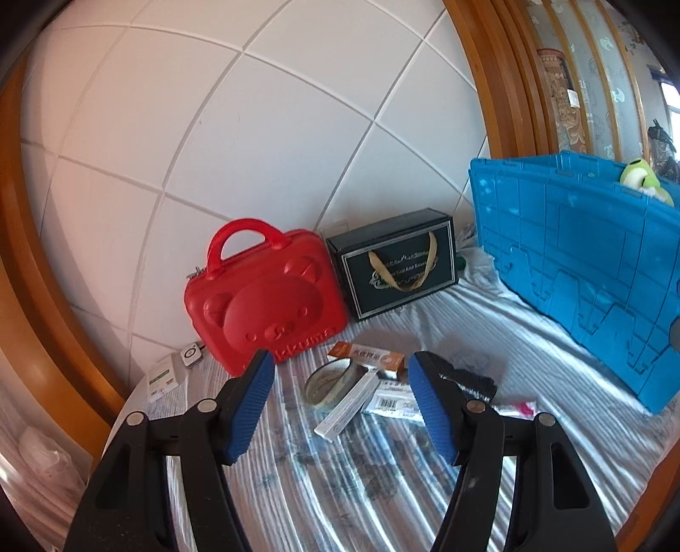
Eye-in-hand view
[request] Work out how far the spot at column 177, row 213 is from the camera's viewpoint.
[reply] The spot at column 177, row 213 has a depth from the camera of 0.547 meters.
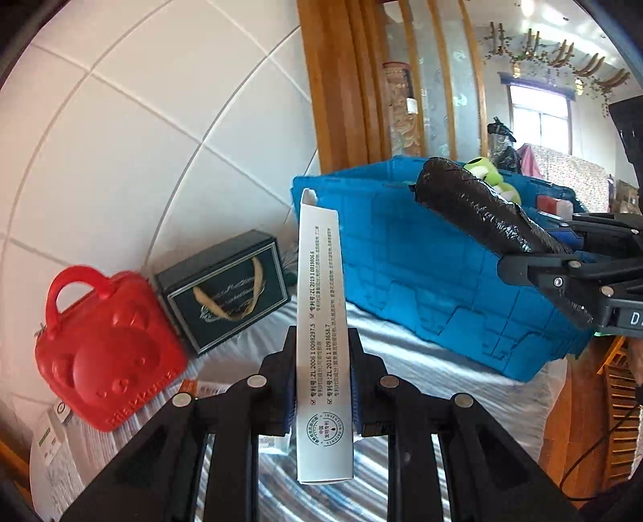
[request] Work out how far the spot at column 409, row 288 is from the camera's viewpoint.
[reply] The spot at column 409, row 288 has a depth from the camera of 0.367 meters.
